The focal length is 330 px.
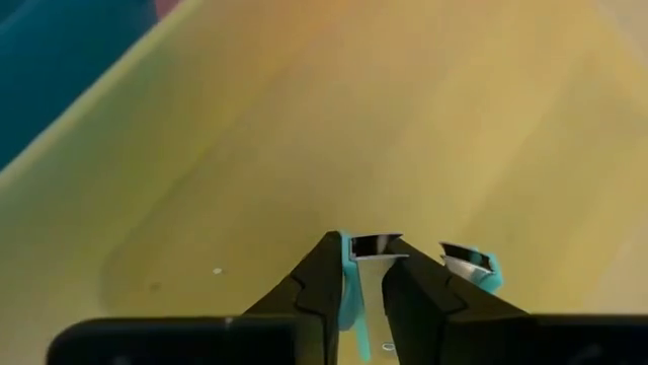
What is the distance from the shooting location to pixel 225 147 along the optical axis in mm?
115

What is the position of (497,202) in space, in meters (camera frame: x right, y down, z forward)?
(0.073, 0.007, 0.139)

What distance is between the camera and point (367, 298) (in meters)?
0.095

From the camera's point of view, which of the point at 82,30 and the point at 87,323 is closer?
the point at 87,323

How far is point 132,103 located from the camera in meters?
0.111

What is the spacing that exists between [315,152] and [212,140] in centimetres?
3.7

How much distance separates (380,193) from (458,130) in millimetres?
43

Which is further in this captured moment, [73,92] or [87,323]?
[73,92]

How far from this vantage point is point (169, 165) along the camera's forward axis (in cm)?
11.2

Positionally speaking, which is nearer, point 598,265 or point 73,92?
point 73,92

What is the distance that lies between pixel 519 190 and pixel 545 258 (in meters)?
0.033

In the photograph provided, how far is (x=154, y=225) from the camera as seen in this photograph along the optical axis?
0.110 meters

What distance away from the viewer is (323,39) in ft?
0.403

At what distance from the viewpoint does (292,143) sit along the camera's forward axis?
0.398ft

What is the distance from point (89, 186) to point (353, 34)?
4.24 inches

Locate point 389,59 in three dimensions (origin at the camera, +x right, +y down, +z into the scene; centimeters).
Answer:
(2.5, -5.0, 13.0)

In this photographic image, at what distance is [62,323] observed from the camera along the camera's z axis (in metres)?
0.106

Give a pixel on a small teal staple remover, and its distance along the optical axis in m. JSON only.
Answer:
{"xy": [347, 276], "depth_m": 0.089}
